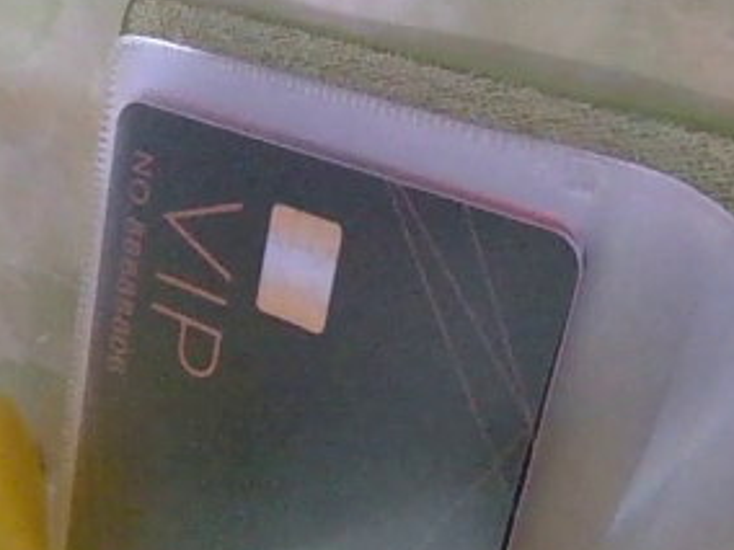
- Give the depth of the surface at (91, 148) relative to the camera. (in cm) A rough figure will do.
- Depth: 13 centimetres.
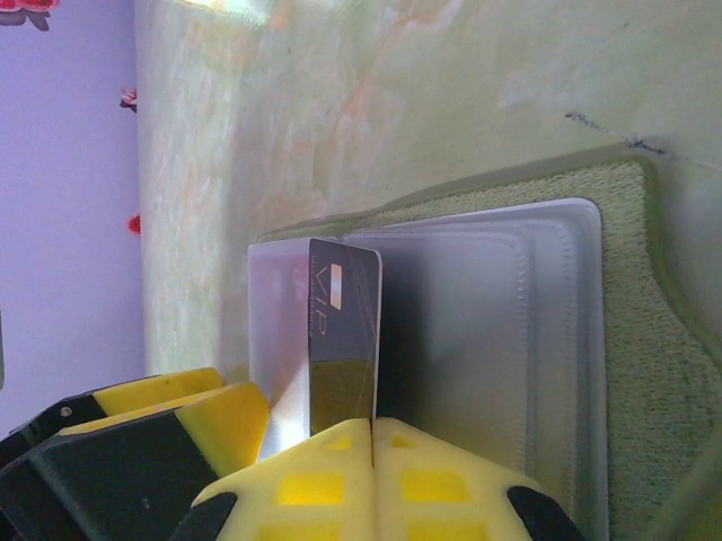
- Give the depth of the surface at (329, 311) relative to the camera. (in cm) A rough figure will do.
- Depth: 11 centimetres.
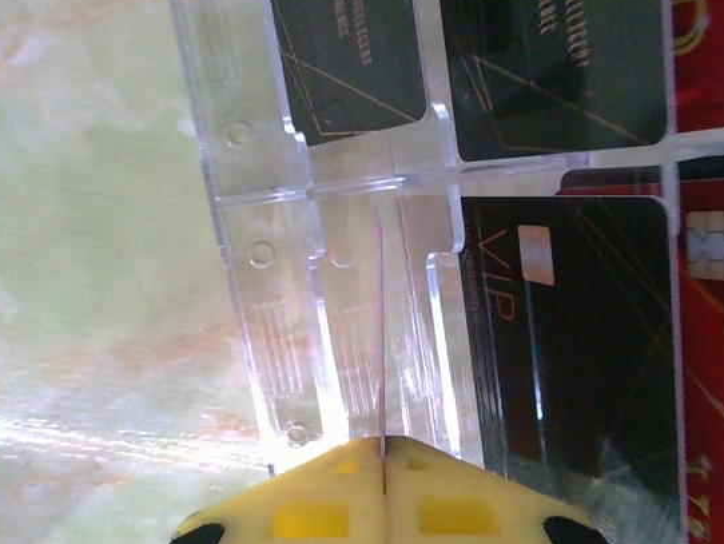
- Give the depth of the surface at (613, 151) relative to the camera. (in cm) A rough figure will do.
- Depth: 8 centimetres.
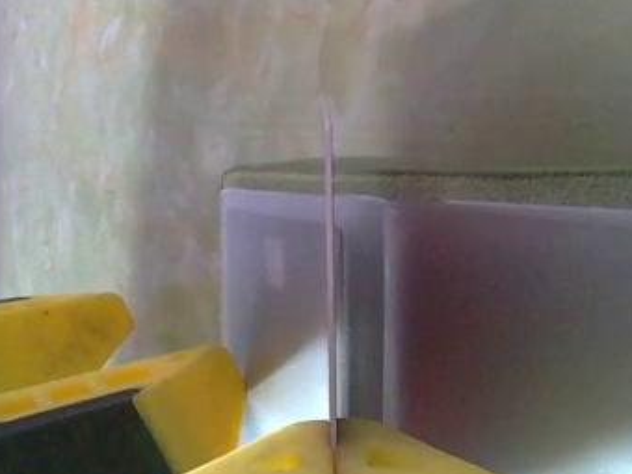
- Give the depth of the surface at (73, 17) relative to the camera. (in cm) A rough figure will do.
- Depth: 32 centimetres.
